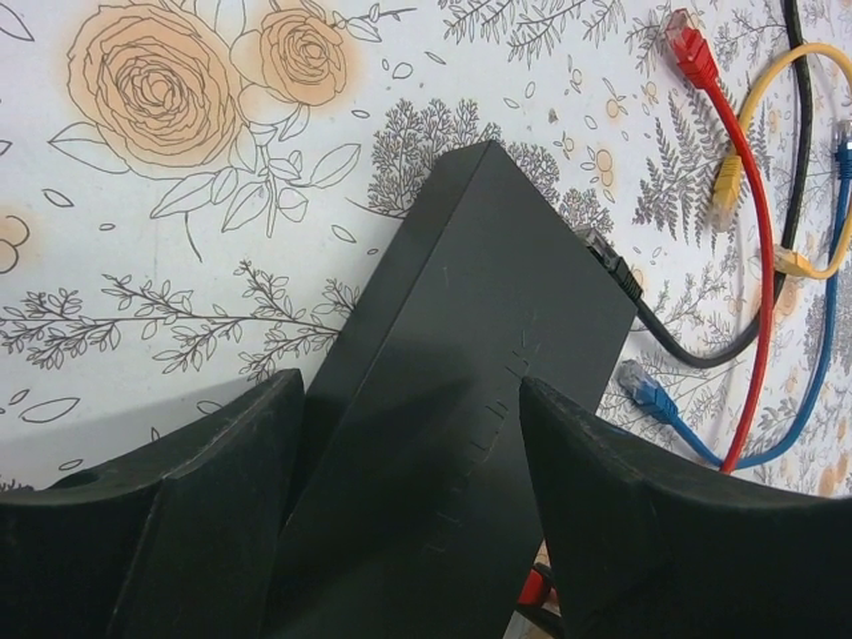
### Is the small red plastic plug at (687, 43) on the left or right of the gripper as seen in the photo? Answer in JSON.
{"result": "right"}

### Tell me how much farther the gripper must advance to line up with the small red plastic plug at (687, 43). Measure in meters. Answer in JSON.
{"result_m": 0.172}

